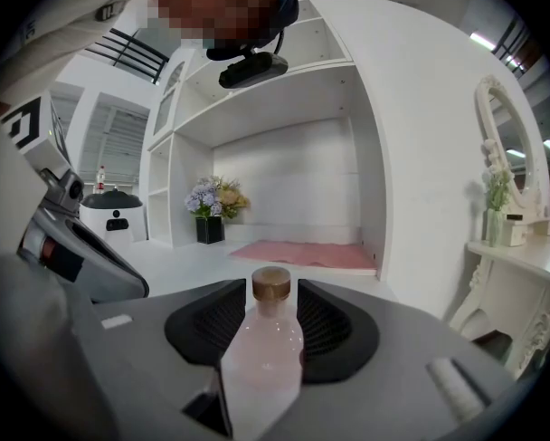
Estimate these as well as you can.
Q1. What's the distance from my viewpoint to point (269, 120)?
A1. Point (269, 120) sits about 50.6 cm away.

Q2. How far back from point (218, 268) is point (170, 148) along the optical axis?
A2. It's 13.1 cm deeper.

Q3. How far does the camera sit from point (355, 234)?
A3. Approximately 48.1 cm.

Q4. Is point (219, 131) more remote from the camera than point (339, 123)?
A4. Yes

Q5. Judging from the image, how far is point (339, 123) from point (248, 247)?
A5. It's about 63.4 cm.

